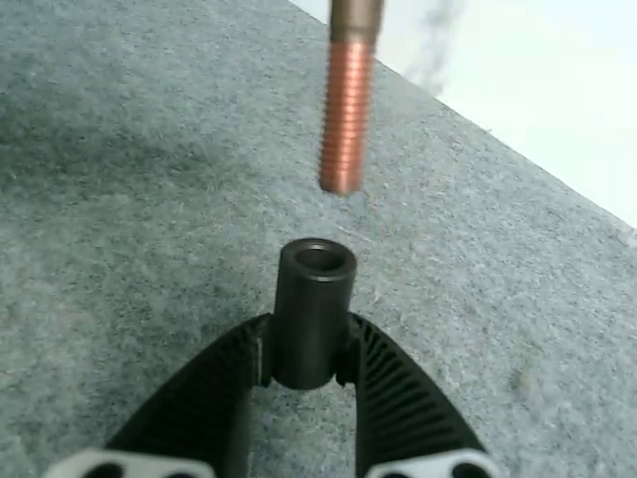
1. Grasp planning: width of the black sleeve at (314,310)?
The width of the black sleeve at (314,310) is 2.0 cm.
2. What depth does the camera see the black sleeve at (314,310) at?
Relative to the camera, the black sleeve at (314,310) sits at a depth of 11.3 cm.
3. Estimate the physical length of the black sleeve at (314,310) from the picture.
Based on the photo, the length of the black sleeve at (314,310) is estimated at 4.2 cm.
